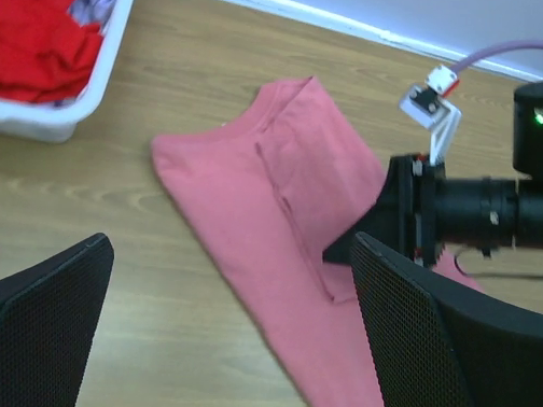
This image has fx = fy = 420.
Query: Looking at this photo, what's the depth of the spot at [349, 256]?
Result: 15.5 inches
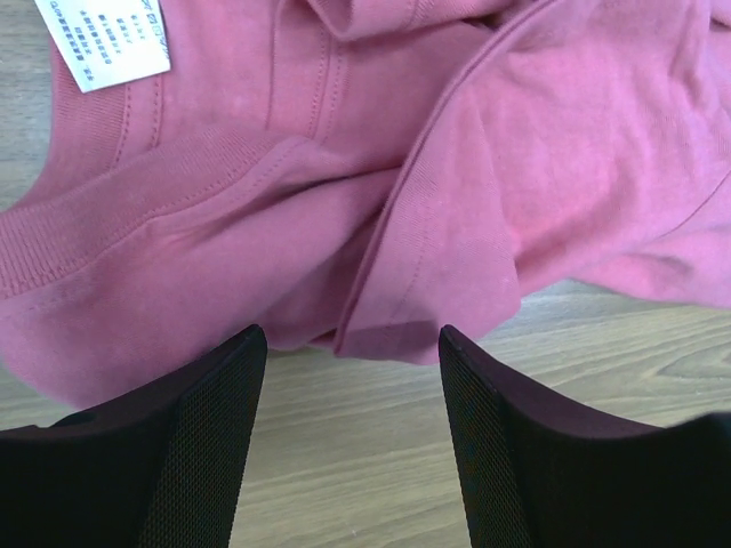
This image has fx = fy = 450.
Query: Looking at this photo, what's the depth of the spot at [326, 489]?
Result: 7.9 inches
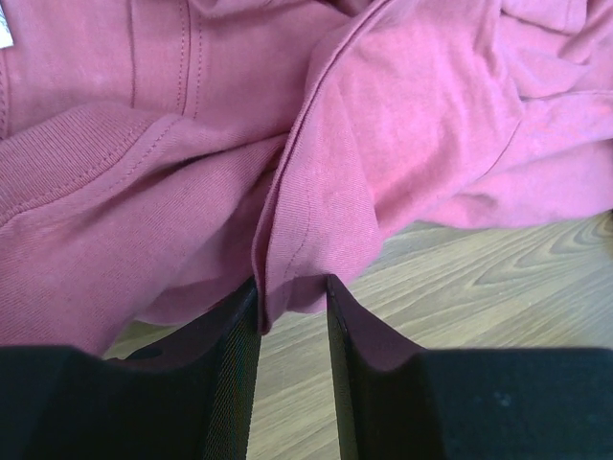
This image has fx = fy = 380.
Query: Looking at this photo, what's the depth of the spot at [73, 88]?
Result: 4.8 inches
